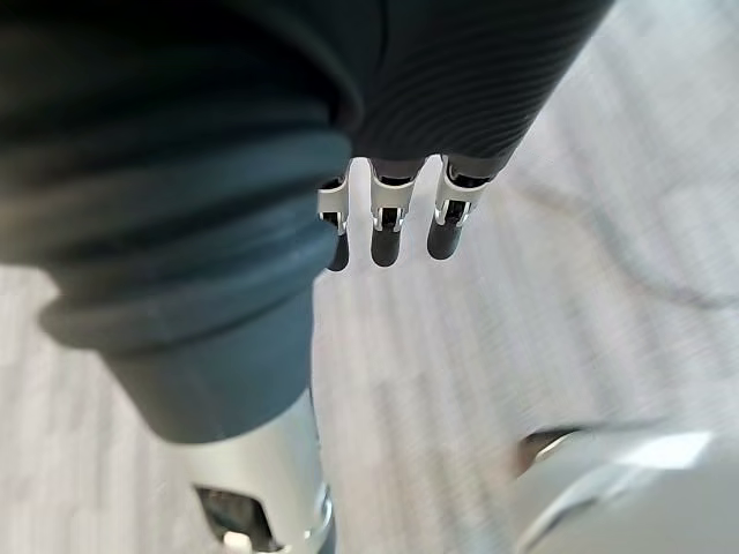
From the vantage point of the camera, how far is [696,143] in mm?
489

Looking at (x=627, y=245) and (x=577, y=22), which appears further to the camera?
(x=627, y=245)

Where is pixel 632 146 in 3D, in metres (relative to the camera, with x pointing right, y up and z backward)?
(0.401, 0.215, -0.521)

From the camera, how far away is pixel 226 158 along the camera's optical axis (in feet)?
0.151

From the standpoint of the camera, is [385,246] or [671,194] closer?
[385,246]

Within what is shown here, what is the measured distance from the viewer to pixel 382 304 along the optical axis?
0.642m

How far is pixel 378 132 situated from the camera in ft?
0.248

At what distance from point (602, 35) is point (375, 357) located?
2.121ft

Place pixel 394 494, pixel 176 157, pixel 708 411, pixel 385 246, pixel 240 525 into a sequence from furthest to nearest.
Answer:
pixel 394 494 → pixel 708 411 → pixel 385 246 → pixel 240 525 → pixel 176 157

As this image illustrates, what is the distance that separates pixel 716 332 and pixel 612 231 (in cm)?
18.1

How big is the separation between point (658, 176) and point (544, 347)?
293mm

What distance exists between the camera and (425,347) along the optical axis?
59.9 centimetres

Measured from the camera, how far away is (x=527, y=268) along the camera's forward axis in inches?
21.78

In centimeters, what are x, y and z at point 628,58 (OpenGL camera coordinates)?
(41.4, 36.1, -54.0)

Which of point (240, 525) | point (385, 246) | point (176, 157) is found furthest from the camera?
point (385, 246)

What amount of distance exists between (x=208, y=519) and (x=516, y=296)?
0.556 meters

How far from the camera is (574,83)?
0.565 metres

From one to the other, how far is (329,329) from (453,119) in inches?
24.37

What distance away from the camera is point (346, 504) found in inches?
24.09

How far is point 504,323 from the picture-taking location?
555 millimetres

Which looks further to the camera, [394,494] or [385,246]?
[394,494]

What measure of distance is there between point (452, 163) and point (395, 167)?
0.019 meters

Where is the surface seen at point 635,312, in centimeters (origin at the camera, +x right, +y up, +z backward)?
(38.2, -3.0, -49.0)
